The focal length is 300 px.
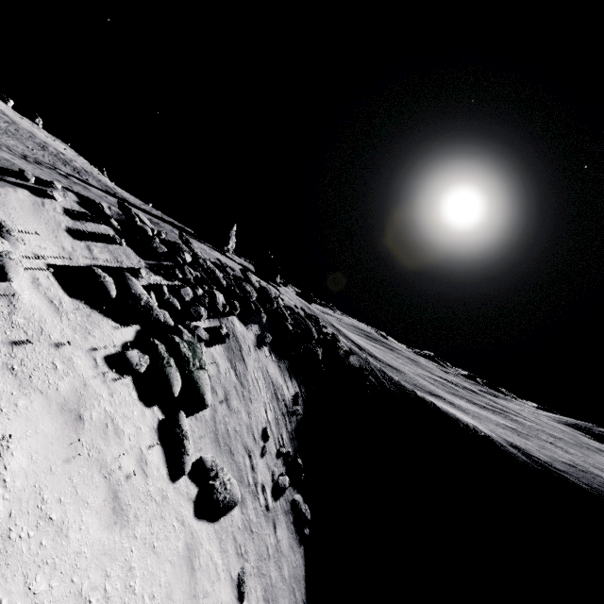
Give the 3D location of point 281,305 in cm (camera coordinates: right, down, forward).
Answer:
(-174, 28, 2595)

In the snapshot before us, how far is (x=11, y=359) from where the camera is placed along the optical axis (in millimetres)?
5996

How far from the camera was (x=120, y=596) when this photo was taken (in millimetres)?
6078

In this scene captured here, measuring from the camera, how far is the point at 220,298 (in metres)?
16.7

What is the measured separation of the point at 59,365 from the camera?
270 inches

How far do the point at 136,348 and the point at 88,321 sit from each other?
5.89 ft

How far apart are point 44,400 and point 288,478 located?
42.1 ft

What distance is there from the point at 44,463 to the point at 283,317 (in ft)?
63.8

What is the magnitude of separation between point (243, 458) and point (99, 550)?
709 centimetres

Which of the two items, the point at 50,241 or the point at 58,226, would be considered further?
the point at 58,226

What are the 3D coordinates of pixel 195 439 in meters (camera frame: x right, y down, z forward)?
(-3.80, 4.92, 10.82)

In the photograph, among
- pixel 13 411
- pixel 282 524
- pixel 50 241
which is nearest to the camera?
pixel 13 411

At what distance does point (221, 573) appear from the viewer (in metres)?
9.14

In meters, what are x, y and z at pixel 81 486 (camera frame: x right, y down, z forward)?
(-4.54, 3.80, 6.22)

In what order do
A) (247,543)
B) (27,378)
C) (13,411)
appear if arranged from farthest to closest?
(247,543) > (27,378) > (13,411)

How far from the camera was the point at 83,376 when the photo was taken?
7344 mm

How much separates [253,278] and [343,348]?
1569cm

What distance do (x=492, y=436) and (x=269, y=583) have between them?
4910 centimetres

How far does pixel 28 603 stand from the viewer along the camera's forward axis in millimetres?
4684

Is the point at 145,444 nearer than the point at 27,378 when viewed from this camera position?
No

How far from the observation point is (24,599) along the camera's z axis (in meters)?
4.65

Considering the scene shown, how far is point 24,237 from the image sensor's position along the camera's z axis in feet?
26.2
